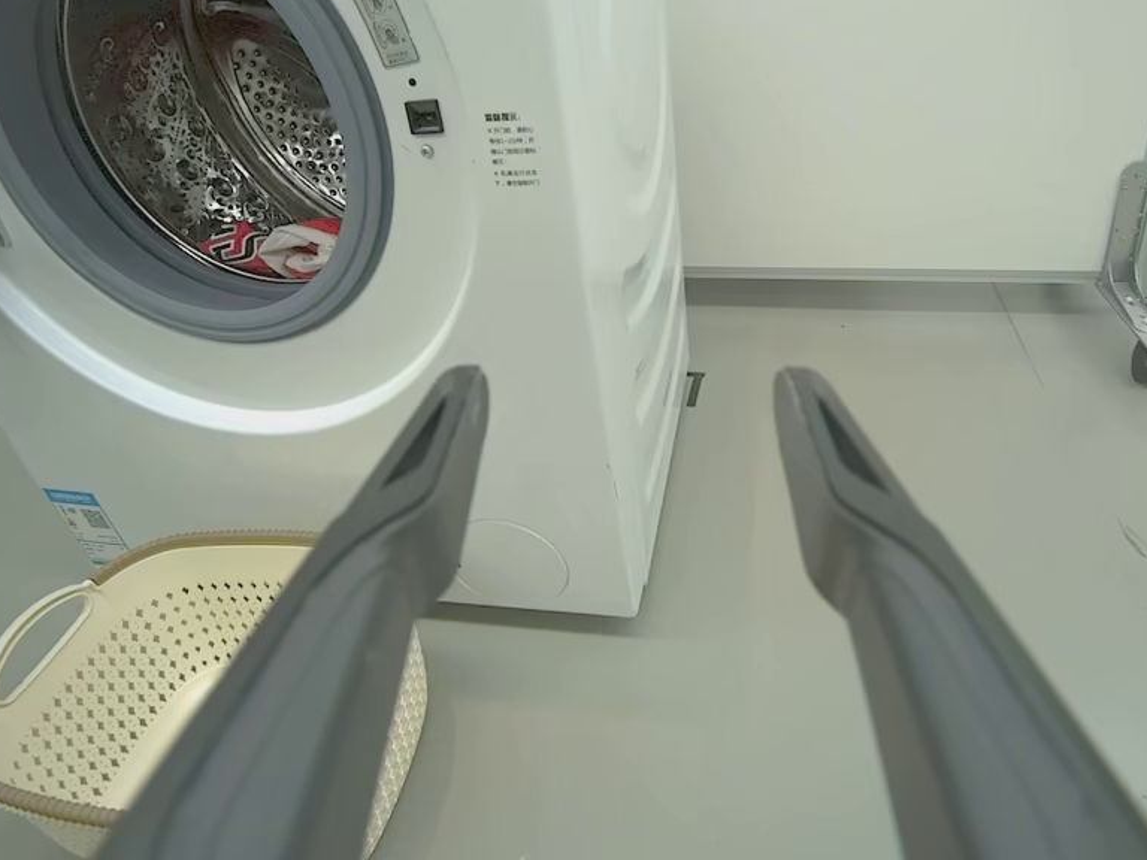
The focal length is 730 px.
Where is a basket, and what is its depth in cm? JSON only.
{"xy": [54, 745], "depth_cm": 54.4}
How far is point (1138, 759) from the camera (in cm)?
51.5
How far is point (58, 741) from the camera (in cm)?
55.0
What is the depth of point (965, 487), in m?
0.781
